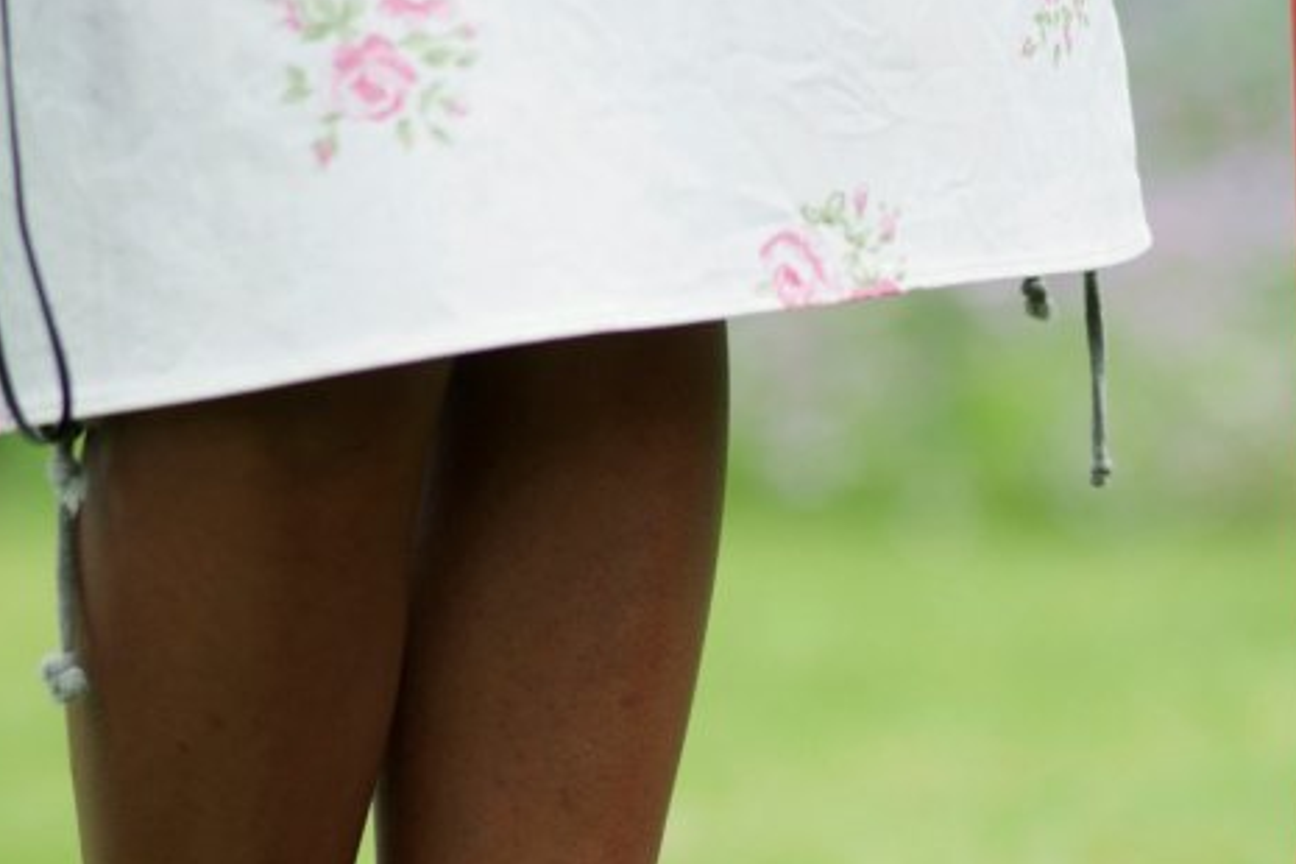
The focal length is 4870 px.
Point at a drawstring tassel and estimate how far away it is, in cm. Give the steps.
Position in the image: (68, 511)
Opposite edges: (65, 444), (65, 703)
Size in pixels = 703 - 444 = 259 px
True size ≈ 8.1 cm
Depth = focal length · true size / size in pixels = 4870 · 8.1 / 259 = 152.3 cm
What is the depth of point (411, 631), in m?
1.59
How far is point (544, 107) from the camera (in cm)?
147.1
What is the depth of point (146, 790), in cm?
153.3
